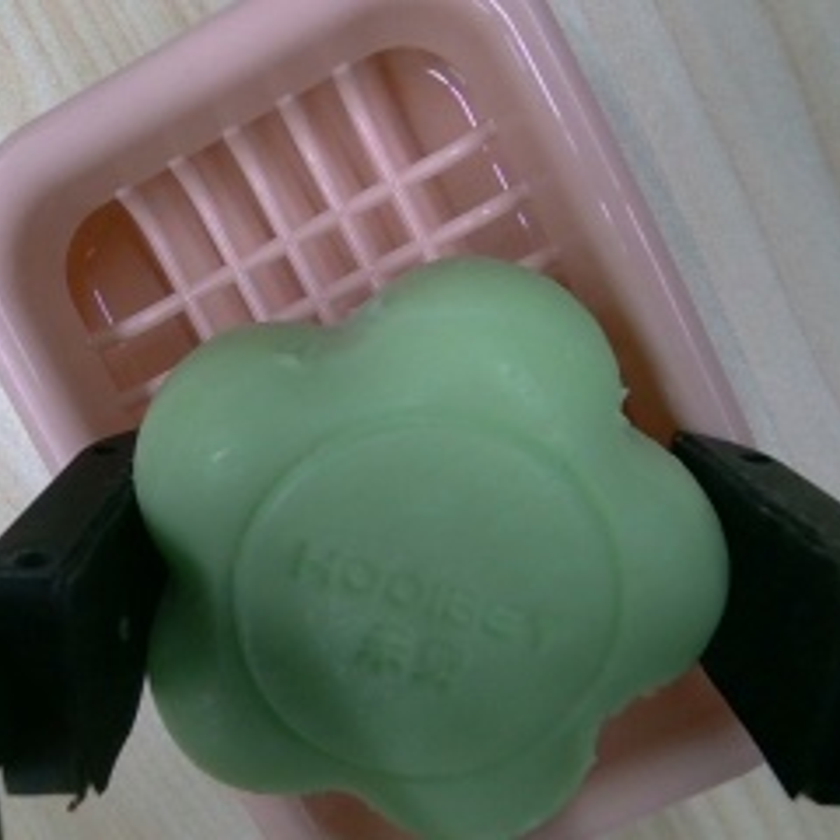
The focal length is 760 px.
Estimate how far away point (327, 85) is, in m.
0.11
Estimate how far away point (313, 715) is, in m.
0.07
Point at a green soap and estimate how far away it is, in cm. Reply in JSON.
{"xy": [442, 544], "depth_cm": 6.6}
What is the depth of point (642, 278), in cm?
9.6
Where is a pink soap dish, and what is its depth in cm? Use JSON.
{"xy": [341, 141], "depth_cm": 11.5}
